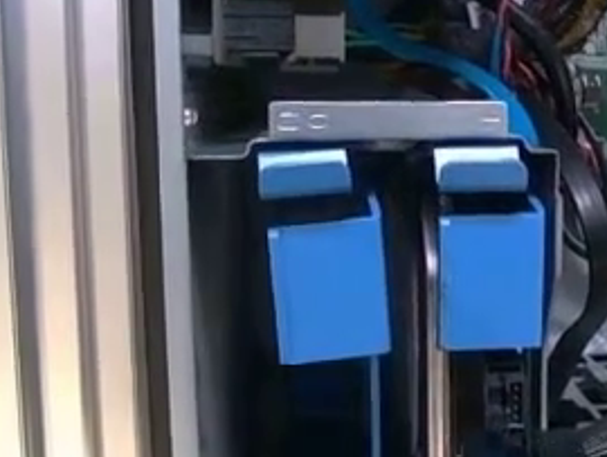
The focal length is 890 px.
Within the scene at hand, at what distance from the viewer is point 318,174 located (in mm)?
160

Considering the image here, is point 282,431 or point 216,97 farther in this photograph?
point 282,431

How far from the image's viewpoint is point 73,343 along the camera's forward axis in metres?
0.332

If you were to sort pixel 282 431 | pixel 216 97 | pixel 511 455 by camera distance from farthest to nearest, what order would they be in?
pixel 282 431 > pixel 216 97 > pixel 511 455

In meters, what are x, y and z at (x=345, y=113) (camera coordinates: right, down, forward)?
(0.008, -0.021, 0.162)

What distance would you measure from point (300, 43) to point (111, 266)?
146 mm

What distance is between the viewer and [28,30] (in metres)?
0.316

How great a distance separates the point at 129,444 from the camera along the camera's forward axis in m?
0.338

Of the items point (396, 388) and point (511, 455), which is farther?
point (396, 388)

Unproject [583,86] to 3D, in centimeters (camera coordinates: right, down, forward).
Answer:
(9.5, -4.8, 29.1)

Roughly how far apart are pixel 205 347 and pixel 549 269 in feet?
0.252

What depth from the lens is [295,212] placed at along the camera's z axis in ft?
0.543

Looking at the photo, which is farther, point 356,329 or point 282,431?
point 282,431

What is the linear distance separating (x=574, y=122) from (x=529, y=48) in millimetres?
23

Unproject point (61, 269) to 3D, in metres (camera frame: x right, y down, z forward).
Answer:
(-0.083, 0.014, 0.328)

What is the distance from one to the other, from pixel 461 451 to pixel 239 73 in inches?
3.83

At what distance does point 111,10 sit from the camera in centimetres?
31.6

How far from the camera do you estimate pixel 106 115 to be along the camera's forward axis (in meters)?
0.320

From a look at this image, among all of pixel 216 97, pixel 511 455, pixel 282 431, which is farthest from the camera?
pixel 282 431

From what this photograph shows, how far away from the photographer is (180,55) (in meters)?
0.148

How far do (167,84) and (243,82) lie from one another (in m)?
0.060

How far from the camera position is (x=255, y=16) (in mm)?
176

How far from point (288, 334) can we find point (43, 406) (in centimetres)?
19.5
